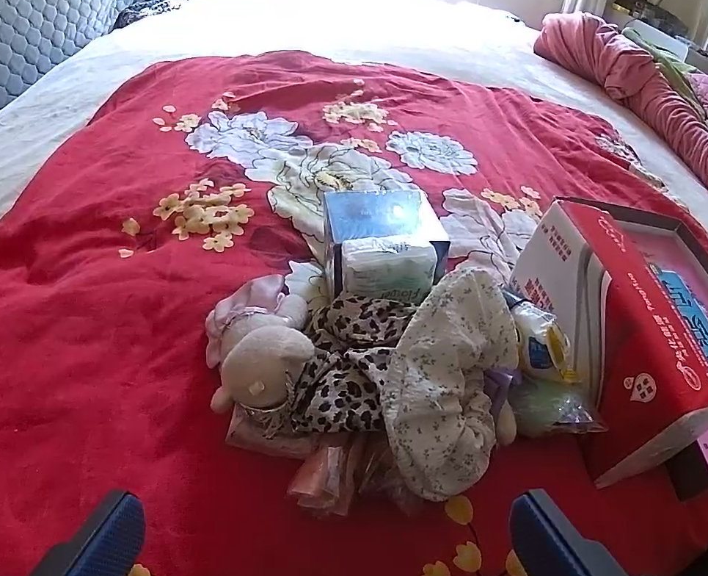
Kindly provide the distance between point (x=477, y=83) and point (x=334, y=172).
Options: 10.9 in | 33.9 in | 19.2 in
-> 19.2 in
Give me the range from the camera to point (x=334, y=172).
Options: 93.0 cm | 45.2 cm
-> 45.2 cm
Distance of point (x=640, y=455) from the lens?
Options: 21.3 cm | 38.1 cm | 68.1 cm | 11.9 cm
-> 21.3 cm
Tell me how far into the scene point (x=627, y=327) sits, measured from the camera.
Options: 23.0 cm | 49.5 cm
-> 23.0 cm
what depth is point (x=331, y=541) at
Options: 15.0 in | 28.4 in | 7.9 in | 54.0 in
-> 7.9 in
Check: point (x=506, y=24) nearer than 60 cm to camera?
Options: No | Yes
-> No
